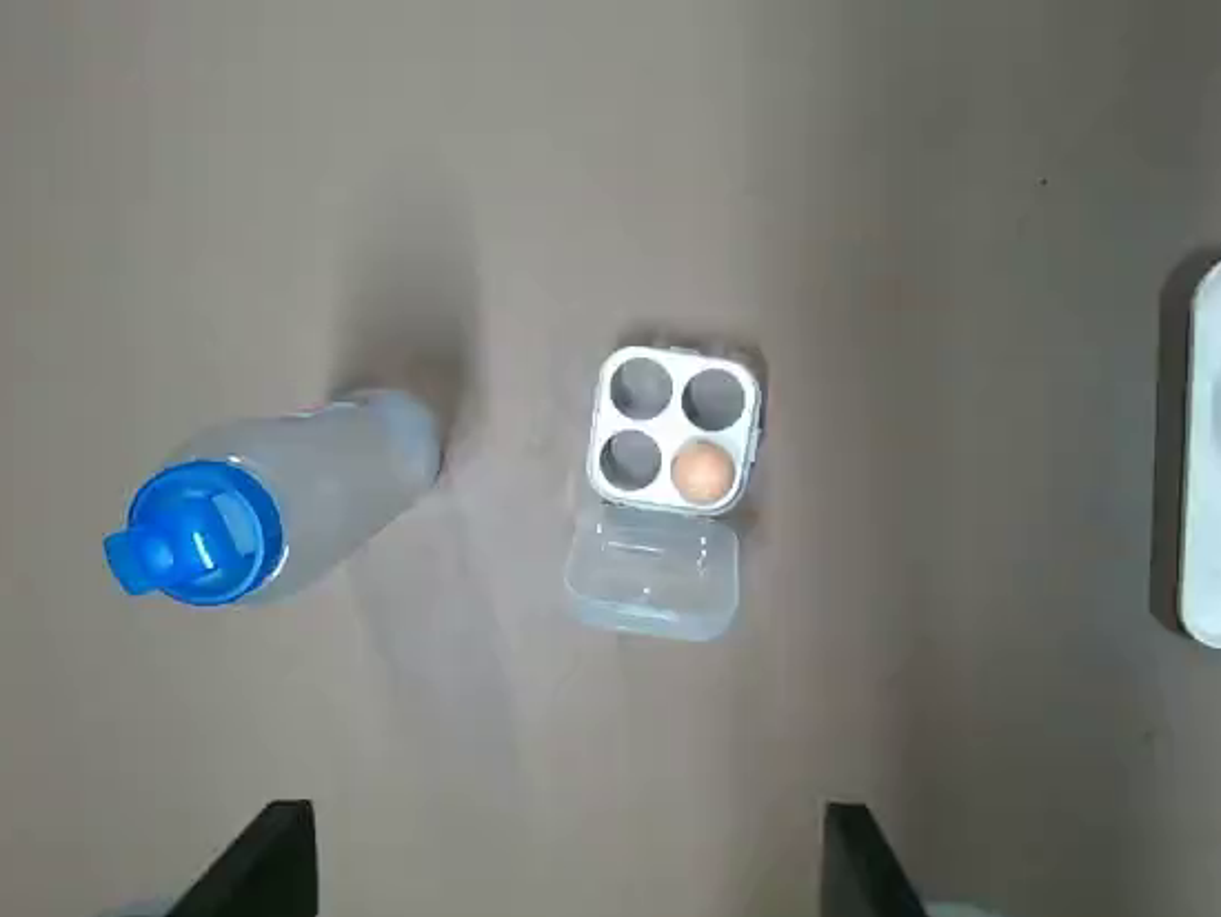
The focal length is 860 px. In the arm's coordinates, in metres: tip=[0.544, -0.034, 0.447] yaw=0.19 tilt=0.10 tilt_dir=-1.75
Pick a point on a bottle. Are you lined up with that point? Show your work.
Bottle: pixel (260, 505)
Going straight down, the gripper lands at: (642, 473)
Error right in the picture: about -0.159 m
Error up in the picture: about 0.017 m (measured parallel to the ground, though from here the point appears below the landing spot)
Picture right, in the arm's axes = (cos(yaw), sin(yaw)) = (cos(0.19), sin(0.19)) = (0.982, 0.189)
Picture up, in the arm's axes = (-sin(yaw), cos(yaw)) = (-0.189, 0.982)
Move = error right * picture right + error up * picture up = -0.159 * (0.982, 0.189) + 0.017 * (-0.189, 0.982) = (-0.159, -0.013) m
Target = tip + move = (0.544, -0.034) + (-0.159, -0.013) = (0.385, -0.047) m
Length of the move = sqrt((-0.159)^2 + (-0.013)^2) = 0.160 m
Lined up (within 0.02 m)? 0.160 >= 0.02, so no
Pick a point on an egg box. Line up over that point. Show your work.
Egg box: pixel (673, 429)
Going straight down, the gripper lands at: (642, 473)
Error right in the picture: about 0.021 m
Error up in the picture: about 0.031 m
Picture right, in the arm's axes = (cos(yaw), sin(yaw)) = (cos(0.19), sin(0.19)) = (0.982, 0.189)
Picture up, in the arm's axes = (-sin(yaw), cos(yaw)) = (-0.189, 0.982)
Move = error right * picture right + error up * picture up = 0.021 * (0.982, 0.189) + 0.031 * (-0.189, 0.982) = (0.015, 0.034) m
Target = tip + move = (0.544, -0.034) + (0.015, 0.034) = (0.559, 0.000) m
Length of the move = sqrt(0.015^2 + 0.034^2) = 0.037 m
Already lined up (within 0.02 m)? 0.037 >= 0.02, so no
